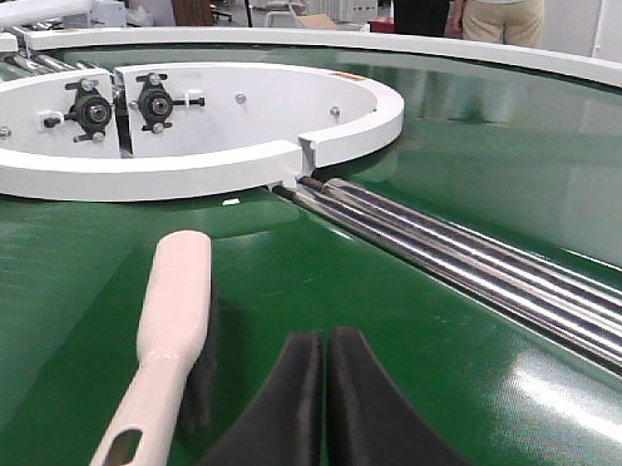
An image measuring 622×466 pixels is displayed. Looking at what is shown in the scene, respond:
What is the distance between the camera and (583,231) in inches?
23.25

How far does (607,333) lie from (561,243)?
0.497 feet

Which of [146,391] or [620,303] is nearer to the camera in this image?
[146,391]

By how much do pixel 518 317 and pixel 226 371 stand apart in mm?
211

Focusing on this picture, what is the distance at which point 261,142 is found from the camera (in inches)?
44.95

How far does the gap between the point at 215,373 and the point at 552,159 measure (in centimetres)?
56.8

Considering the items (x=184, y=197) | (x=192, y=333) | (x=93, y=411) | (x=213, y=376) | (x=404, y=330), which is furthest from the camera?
(x=184, y=197)

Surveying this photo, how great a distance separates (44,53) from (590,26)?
285.8 cm

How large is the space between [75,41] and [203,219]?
1.11 m

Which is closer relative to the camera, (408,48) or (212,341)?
(212,341)

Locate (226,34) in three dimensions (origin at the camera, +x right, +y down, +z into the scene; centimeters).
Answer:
(-22.6, -53.6, 166.6)

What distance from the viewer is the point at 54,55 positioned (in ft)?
4.67

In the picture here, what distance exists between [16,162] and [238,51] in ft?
3.29

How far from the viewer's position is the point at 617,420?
35.0cm

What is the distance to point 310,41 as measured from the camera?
5.357ft

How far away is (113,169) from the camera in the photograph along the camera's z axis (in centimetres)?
61.5

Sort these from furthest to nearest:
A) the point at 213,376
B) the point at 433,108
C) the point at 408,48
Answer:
1. the point at 408,48
2. the point at 433,108
3. the point at 213,376

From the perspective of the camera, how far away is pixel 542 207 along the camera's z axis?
64.1 cm

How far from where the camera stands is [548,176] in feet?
2.38

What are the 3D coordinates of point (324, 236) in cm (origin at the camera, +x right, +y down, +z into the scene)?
(1.3, 0.3, 56.8)

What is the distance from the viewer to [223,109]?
1.15 m

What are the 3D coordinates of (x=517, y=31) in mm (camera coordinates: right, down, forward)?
(945, -922, 2817)

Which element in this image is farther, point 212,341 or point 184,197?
point 184,197
